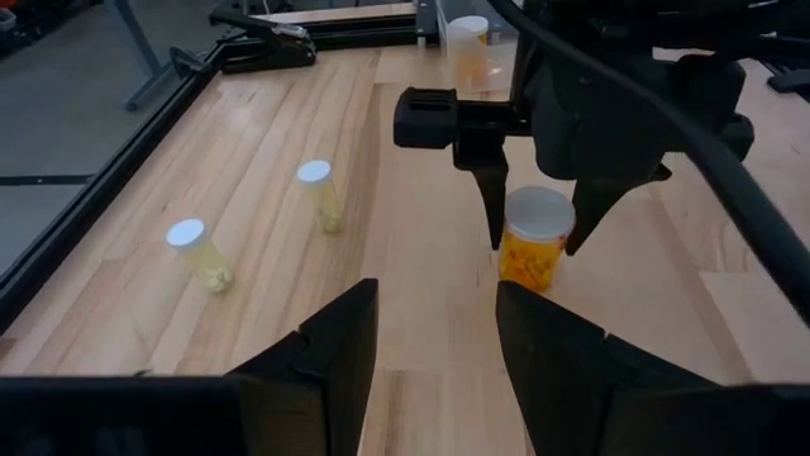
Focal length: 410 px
> In a horizontally flipped copy of this photo, which side would the round white cap at pixel (x=317, y=170) be on compared with the bottle at pixel (x=186, y=236), left or right? Return JSON.
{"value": "left"}
> Sweeping your eyes across this photo in one direction, from which side, left or right, should you start so that the bottle at pixel (x=186, y=236) is seen before the round white cap at pixel (x=317, y=170)? Return JSON.
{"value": "left"}
